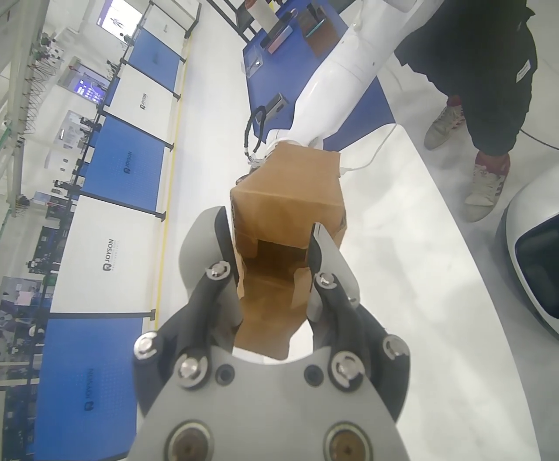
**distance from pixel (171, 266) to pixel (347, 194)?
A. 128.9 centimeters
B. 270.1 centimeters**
B

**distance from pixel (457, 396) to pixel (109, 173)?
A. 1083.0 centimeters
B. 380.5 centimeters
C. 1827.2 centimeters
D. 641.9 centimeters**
B

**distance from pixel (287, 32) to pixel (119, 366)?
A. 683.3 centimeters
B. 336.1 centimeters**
B

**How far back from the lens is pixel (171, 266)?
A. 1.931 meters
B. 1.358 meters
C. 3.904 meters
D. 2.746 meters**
D

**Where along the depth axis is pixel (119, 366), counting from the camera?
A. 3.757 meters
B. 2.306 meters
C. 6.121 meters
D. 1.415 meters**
B

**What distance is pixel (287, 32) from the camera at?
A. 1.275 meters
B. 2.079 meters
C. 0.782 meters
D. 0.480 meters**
C

